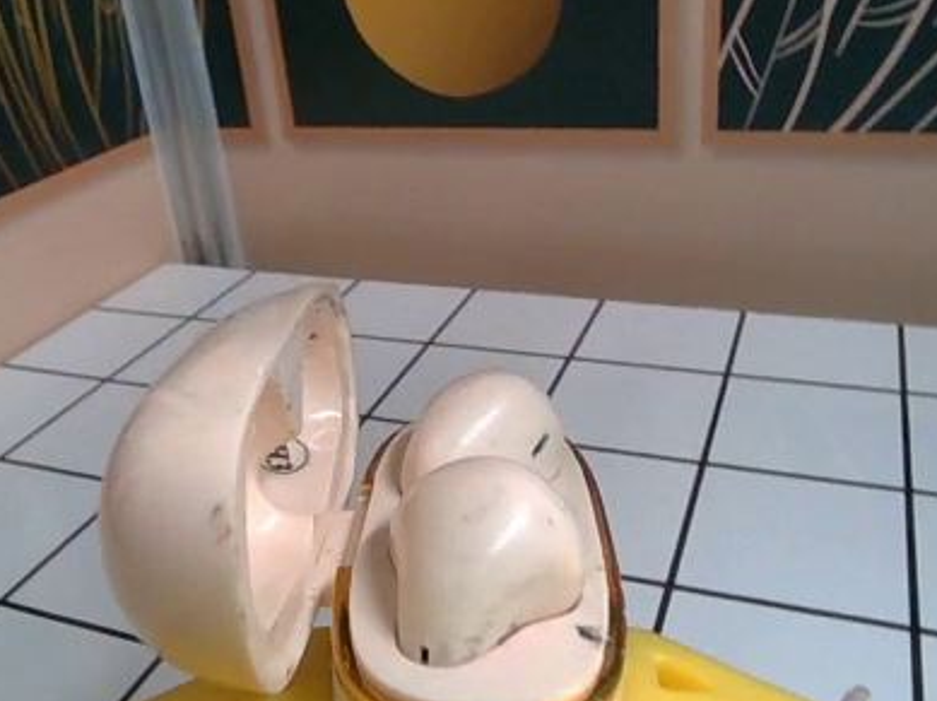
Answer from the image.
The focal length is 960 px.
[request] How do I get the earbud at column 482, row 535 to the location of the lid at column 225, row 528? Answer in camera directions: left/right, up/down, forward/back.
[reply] 1.7 centimeters to the left / 0.1 centimeters up / 0.4 centimeters back
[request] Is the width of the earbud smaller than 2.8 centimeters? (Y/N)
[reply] Y
